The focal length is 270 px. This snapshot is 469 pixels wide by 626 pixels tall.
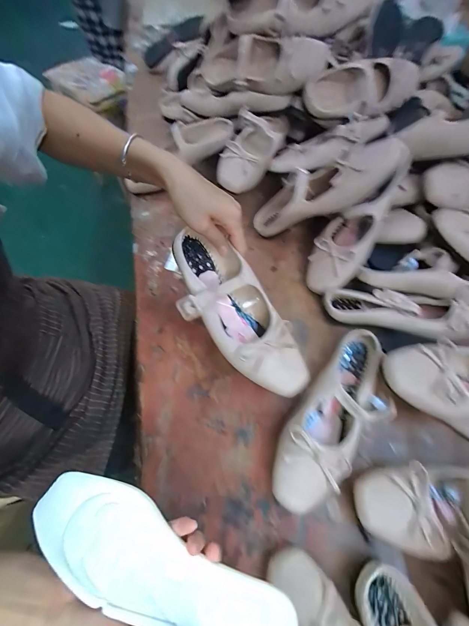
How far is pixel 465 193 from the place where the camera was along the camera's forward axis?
38.6cm

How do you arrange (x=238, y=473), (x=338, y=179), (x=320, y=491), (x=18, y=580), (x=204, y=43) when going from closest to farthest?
(x=18, y=580), (x=320, y=491), (x=238, y=473), (x=338, y=179), (x=204, y=43)

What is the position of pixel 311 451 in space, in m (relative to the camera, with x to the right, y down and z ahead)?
(0.086, 0.155, 0.302)

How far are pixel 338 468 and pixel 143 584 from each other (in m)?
0.210

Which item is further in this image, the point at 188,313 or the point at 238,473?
the point at 238,473

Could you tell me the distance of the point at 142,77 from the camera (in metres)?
0.866

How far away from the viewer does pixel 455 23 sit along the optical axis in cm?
71.7

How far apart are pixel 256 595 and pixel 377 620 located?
14.5 cm

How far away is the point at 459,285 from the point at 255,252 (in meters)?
0.313

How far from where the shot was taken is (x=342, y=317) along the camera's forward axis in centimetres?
40.7

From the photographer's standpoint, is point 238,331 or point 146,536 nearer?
point 146,536

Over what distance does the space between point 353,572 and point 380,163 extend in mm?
487

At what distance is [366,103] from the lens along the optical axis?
49.1cm

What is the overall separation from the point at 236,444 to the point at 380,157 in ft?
1.408

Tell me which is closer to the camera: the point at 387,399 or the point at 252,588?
the point at 252,588

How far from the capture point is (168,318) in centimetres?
43.4

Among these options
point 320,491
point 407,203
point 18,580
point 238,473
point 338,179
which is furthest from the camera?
point 407,203

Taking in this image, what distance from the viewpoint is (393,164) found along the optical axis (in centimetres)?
35.9

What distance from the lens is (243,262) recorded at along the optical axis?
33.3cm

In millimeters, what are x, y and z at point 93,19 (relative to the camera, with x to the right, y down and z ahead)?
(-732, -1528, 1410)

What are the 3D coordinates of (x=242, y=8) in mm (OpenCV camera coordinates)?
(15, -574, 510)

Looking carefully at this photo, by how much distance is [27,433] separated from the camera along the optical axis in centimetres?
36.6

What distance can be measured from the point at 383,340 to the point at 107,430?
44.7cm
